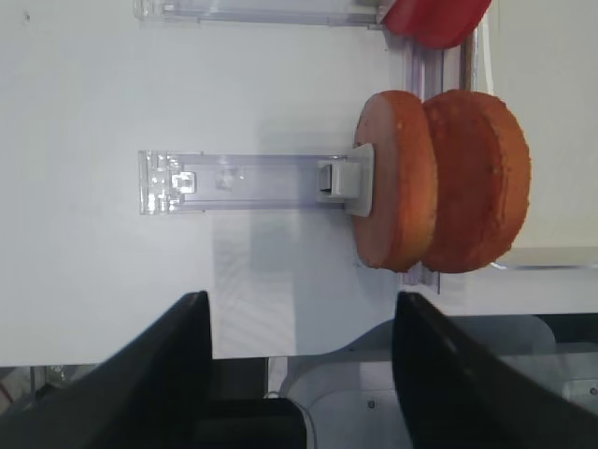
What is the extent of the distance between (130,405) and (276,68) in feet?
0.80

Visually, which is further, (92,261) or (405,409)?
(92,261)

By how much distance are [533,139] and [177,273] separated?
249mm

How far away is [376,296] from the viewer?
11.96 inches

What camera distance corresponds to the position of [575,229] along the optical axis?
12.50 inches

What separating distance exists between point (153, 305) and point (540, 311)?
0.855ft

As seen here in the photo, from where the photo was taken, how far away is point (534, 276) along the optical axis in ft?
1.04

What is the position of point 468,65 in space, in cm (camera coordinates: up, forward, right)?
(8.8, 29.4, 10.8)

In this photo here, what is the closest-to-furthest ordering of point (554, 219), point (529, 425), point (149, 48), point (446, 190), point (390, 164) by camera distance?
1. point (529, 425)
2. point (390, 164)
3. point (446, 190)
4. point (149, 48)
5. point (554, 219)

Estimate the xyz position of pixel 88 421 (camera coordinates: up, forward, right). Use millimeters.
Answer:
(-30, 64, -29)

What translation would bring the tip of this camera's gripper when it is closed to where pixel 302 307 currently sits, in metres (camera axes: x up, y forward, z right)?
(-0.039, 0.176, 0.000)

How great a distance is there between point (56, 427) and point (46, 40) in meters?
0.27

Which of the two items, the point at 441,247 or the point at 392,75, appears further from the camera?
the point at 392,75

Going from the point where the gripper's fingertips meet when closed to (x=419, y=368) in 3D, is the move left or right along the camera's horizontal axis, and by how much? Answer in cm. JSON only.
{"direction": "right", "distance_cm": 2.4}

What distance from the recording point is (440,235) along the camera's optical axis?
245 millimetres

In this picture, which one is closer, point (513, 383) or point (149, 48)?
point (513, 383)

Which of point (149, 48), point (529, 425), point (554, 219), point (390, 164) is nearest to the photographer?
point (529, 425)

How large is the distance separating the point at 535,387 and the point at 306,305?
228 millimetres

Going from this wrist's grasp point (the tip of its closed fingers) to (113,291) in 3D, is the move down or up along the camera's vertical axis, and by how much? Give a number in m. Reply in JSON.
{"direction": "down", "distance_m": 0.026}

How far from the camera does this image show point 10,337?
0.28 metres

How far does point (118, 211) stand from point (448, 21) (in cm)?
21.4

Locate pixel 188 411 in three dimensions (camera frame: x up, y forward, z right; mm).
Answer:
(-45, 99, -24)

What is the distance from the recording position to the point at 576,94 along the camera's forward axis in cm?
31.0

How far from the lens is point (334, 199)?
28.2 cm

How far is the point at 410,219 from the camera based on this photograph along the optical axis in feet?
0.65

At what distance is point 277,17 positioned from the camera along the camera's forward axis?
284mm

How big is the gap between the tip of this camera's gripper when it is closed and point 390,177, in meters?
0.11
